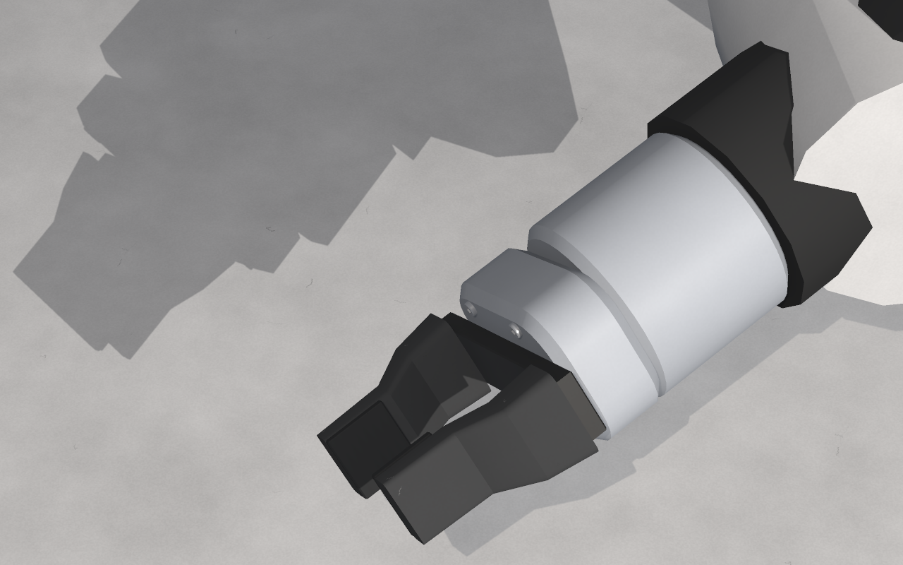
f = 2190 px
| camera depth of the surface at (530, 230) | 667 mm |
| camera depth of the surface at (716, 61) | 953 mm |
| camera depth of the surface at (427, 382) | 681 mm |
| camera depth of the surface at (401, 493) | 616 mm |
